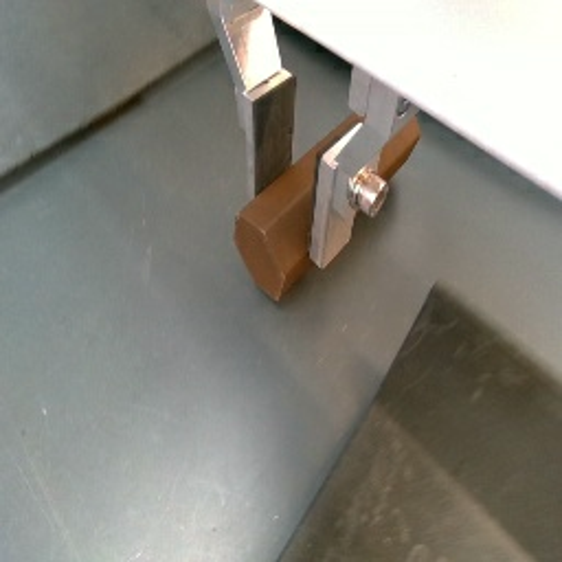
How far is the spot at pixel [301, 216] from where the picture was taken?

The camera is 5.7 inches from the spot at pixel [301, 216].

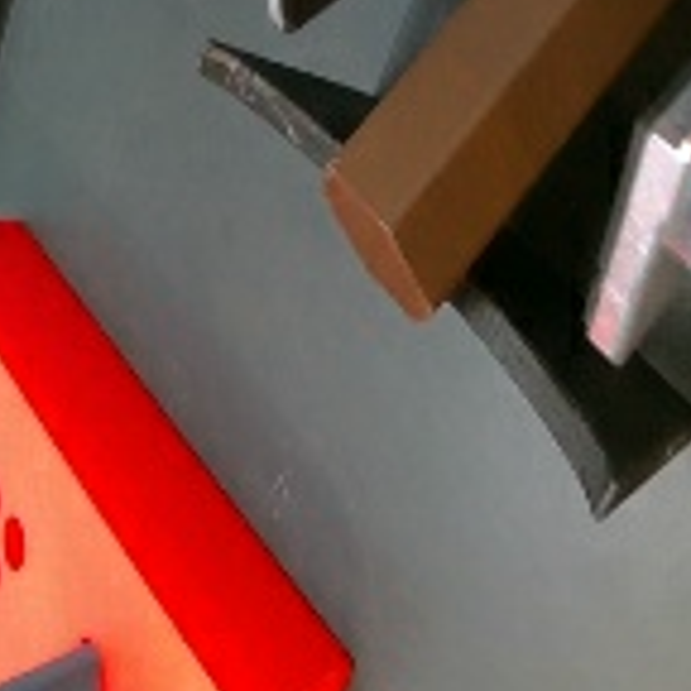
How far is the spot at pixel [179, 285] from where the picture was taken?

The camera is 11.7 inches from the spot at pixel [179, 285].

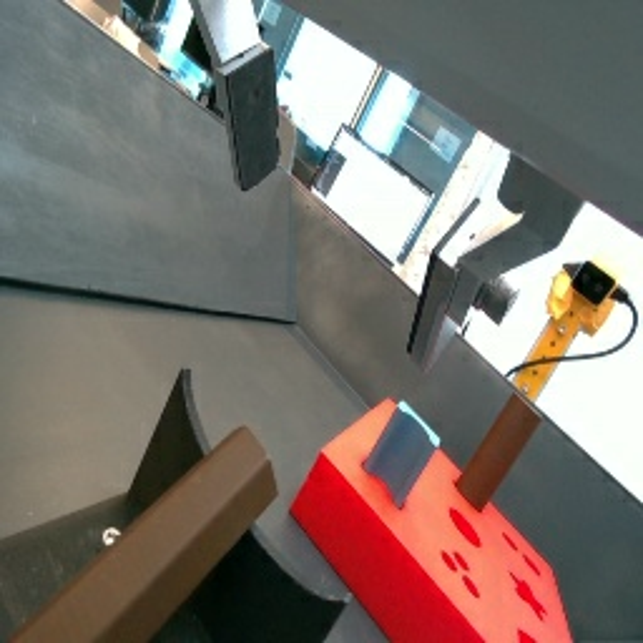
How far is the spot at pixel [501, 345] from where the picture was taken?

The camera is 77.6 inches from the spot at pixel [501, 345].

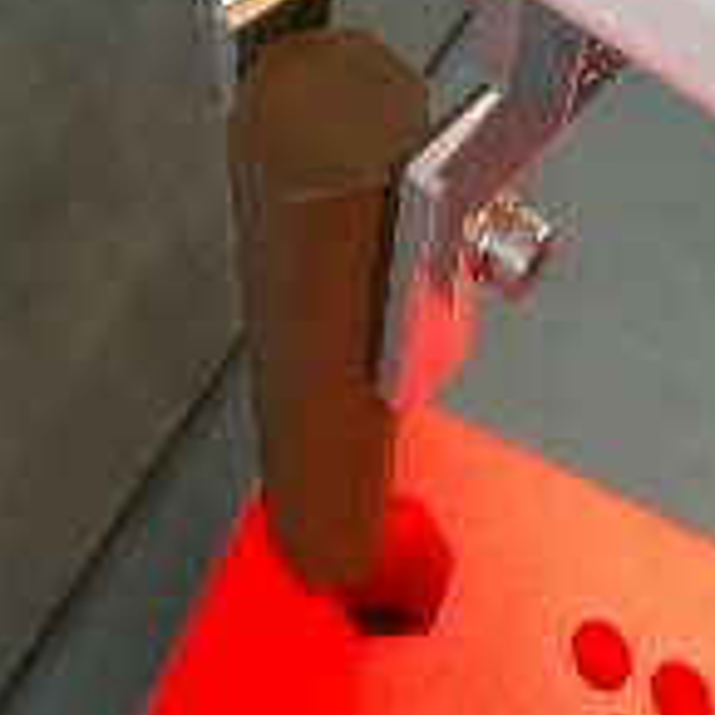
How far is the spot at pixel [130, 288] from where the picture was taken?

The camera is 10.8 inches from the spot at pixel [130, 288].

